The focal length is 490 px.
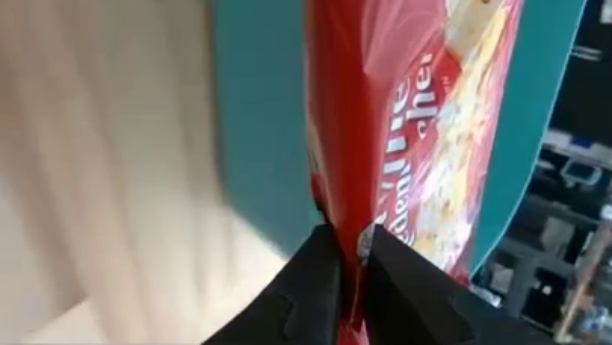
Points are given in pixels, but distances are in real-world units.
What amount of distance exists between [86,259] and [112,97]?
0.072 metres

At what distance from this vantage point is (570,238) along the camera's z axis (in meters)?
3.558

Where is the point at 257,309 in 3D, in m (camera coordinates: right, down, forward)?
(-0.007, 0.019, 0.068)

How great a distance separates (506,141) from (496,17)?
22.1 centimetres

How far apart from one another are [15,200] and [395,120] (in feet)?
0.500

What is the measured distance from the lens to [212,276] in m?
0.289

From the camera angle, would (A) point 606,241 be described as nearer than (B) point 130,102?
No

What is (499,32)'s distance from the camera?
0.390 ft

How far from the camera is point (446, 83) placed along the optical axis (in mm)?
109

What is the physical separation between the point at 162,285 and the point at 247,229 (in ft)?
0.204

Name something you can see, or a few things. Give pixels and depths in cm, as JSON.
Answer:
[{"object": "popcorn bag", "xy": [410, 111], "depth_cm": 10.1}]

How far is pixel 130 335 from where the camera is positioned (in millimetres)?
253

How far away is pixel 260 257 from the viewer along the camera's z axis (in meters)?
0.323

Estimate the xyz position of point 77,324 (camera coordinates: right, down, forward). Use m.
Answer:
(-0.103, 0.068, 0.224)

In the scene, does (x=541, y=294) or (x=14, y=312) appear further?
(x=541, y=294)

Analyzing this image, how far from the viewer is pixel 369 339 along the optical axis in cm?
9.9

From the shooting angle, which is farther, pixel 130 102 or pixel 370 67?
pixel 130 102

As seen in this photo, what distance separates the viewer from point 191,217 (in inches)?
10.21
